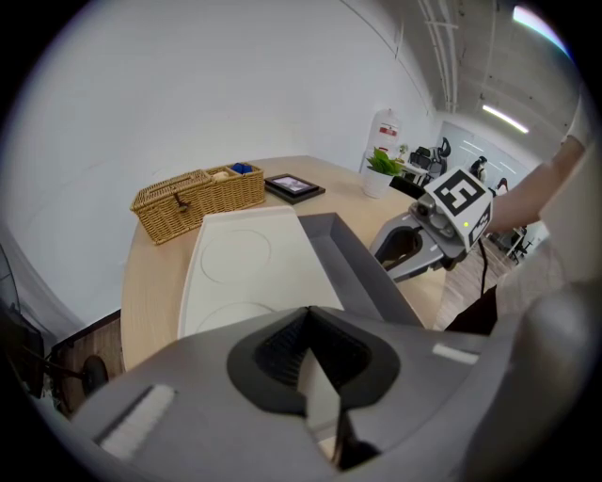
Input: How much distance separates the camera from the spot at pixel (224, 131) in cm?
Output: 56.5
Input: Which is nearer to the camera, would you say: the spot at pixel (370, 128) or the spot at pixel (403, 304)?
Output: spot at pixel (403, 304)
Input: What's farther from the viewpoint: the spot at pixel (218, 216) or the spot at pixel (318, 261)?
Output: spot at pixel (218, 216)
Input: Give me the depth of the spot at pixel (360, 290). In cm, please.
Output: 20.9
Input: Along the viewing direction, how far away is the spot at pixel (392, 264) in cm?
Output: 17.9
